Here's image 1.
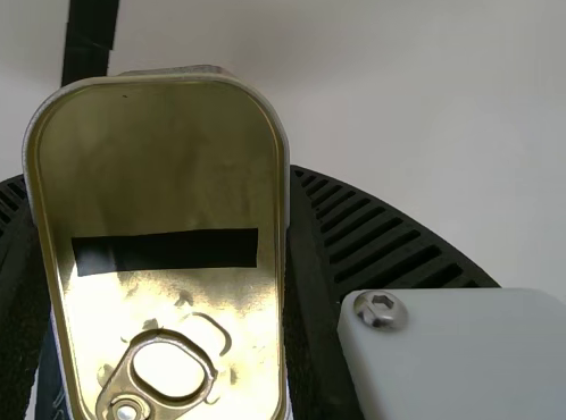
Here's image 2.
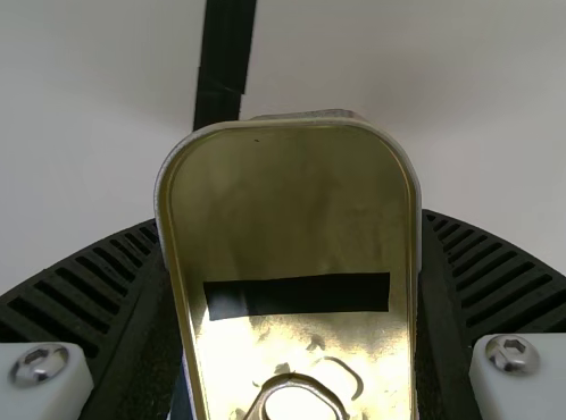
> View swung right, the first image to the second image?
No.
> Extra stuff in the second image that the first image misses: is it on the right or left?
Left.
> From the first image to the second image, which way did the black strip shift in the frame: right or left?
Right.
